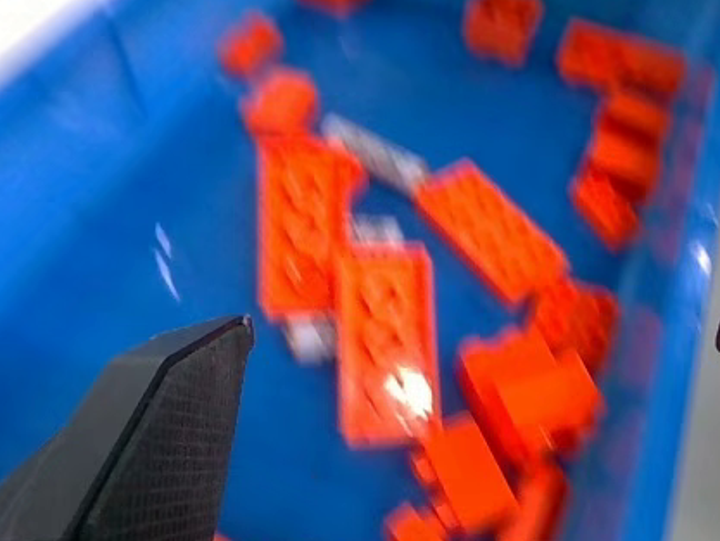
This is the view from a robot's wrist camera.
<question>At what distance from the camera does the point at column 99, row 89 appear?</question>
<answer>25.8 cm</answer>
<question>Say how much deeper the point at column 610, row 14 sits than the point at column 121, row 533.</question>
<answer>27.1 cm</answer>
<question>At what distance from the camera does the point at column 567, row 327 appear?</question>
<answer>23.4 cm</answer>
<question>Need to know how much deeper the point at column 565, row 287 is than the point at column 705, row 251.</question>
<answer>4.3 cm</answer>
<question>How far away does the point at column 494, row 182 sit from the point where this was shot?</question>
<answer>28.7 cm</answer>
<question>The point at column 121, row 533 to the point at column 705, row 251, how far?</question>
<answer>19.3 cm</answer>
